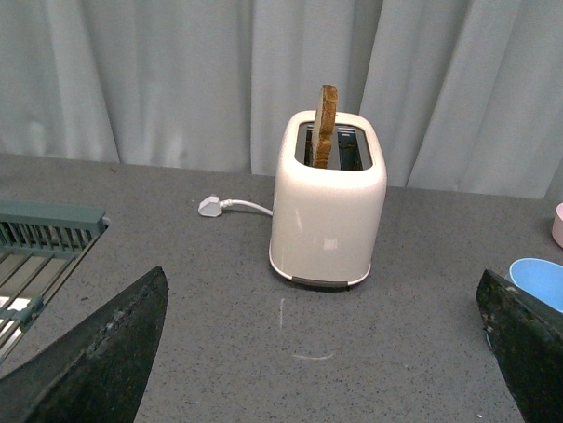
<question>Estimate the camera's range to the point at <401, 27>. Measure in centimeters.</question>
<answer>55.8 centimeters</answer>
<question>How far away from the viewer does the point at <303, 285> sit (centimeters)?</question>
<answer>48.5 centimeters</answer>
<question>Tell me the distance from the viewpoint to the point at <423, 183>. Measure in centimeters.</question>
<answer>70.4 centimeters</answer>
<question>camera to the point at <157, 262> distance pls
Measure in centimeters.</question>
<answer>51.4 centimeters</answer>
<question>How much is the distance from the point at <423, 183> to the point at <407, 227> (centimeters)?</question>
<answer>13.9 centimeters</answer>
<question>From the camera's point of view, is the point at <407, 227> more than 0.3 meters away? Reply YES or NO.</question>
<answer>YES</answer>
